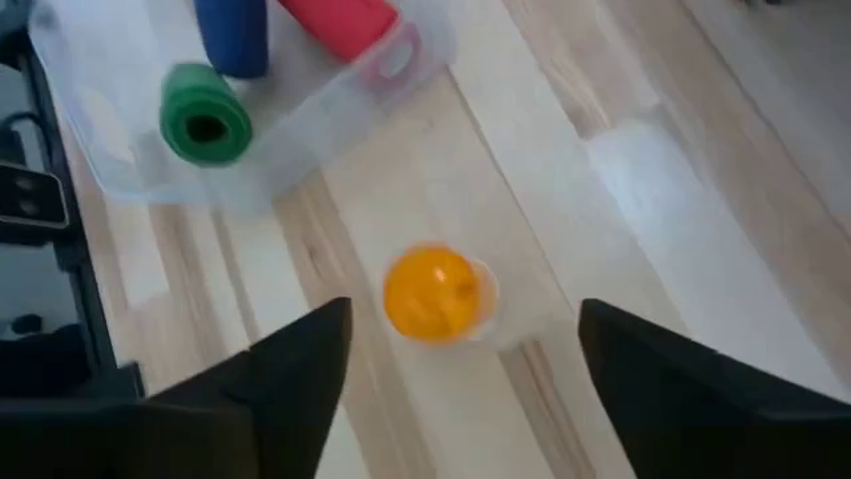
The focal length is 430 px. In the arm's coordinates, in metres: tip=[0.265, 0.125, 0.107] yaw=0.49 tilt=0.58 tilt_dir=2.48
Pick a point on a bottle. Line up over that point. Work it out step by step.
Bottle: pixel (432, 293)
Where the gripper would land: (507, 315)
Error right in the image ≈ -0.020 m
Error up in the image ≈ 0.007 m
Image right, in the arm's axes = (cos(yaw), sin(yaw)) = (cos(0.49), sin(0.49)) = (0.882, 0.471)
Image up, in the arm's axes = (-sin(yaw), cos(yaw)) = (-0.471, 0.882)
Move = error right · image right + error up · image up = -0.020 · (0.882, 0.471) + 0.007 · (-0.471, 0.882) = (-0.021, -0.003) m
New position = tip + move = (0.265, 0.125) + (-0.021, -0.003) = (0.244, 0.122) m
Length of the move = √((-0.021)² + (-0.003)²) = 0.021 m
Lined up before the move (within 0.02 m)? 0.021 ≥ 0.02, so no
